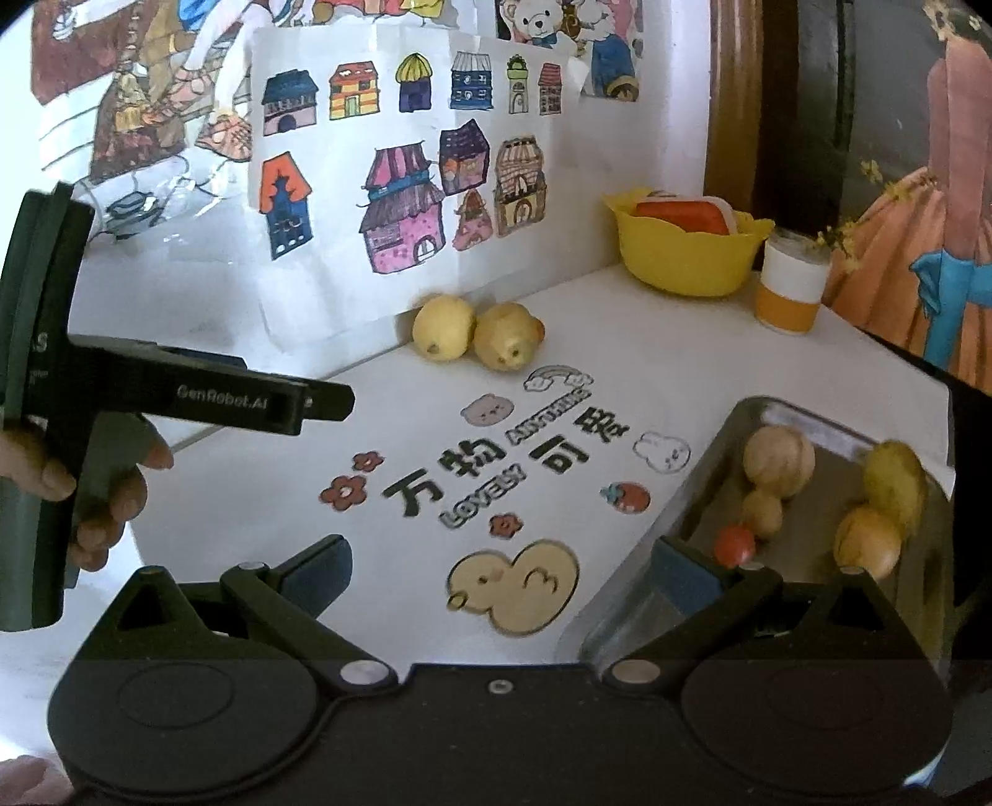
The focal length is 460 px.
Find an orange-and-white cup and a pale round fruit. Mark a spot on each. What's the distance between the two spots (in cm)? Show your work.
Orange-and-white cup: at (797, 267), depth: about 40.2 cm
Pale round fruit: at (442, 325), depth: about 38.2 cm
Difference across the image: about 37.8 cm
Depth difference = 40.2 - 38.2 = 2.0 cm
Distance = sqrt(difference across the image^2 + depth difference^2) = sqrt(37.8^2 + 2.0^2) = 37.9 cm
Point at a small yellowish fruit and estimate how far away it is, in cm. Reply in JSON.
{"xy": [759, 510], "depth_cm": 24.0}
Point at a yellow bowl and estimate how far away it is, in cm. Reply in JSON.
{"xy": [669, 258], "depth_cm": 46.9}
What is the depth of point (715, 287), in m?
0.484
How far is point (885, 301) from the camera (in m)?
0.609
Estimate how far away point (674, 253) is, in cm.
45.8
